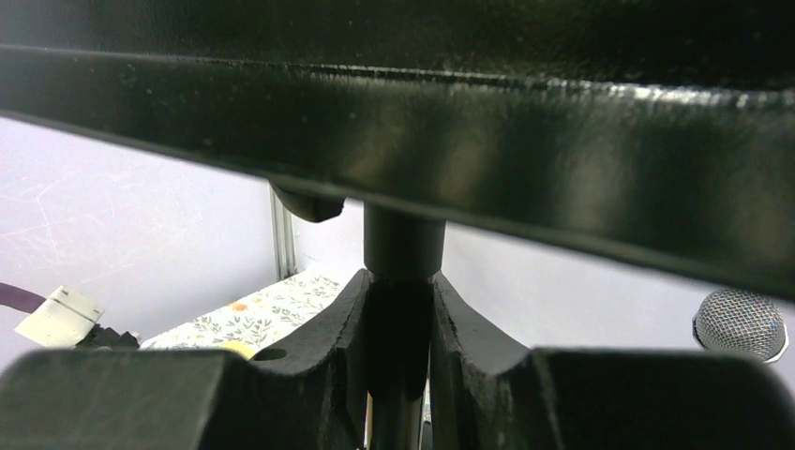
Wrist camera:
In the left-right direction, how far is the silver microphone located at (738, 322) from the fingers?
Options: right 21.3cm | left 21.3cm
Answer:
right 21.3cm
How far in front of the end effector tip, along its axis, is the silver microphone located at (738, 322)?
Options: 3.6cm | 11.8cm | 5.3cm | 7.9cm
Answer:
3.6cm
